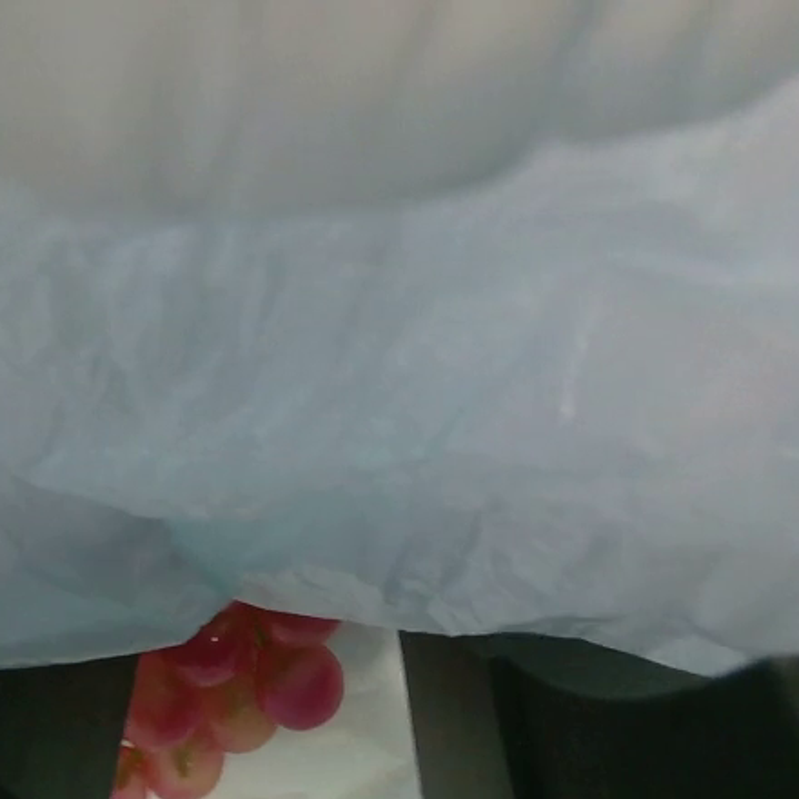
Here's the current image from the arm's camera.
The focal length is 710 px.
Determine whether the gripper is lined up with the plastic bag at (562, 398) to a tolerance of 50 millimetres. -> no
